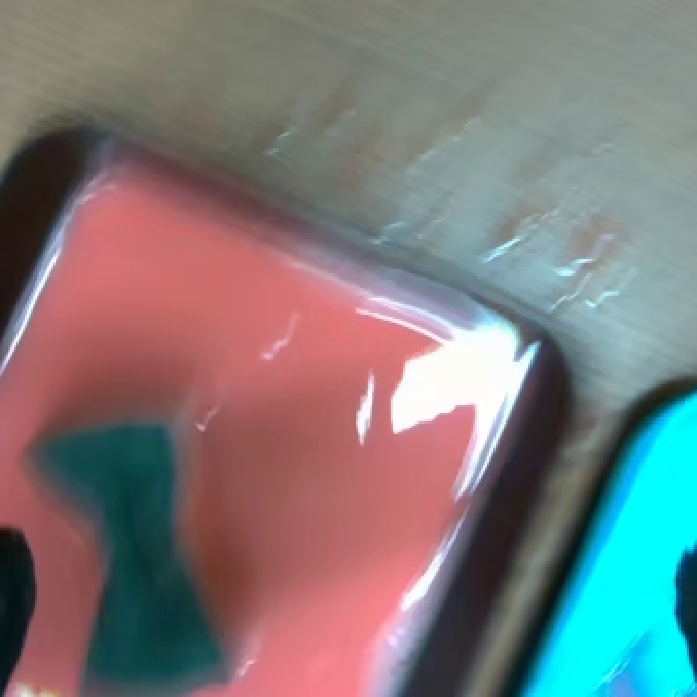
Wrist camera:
<question>From the wrist camera view, how far is the dark green sponge at (x=105, y=463) from the fingertips?
(A) 100 mm
(B) 155 mm</question>
<answer>B</answer>
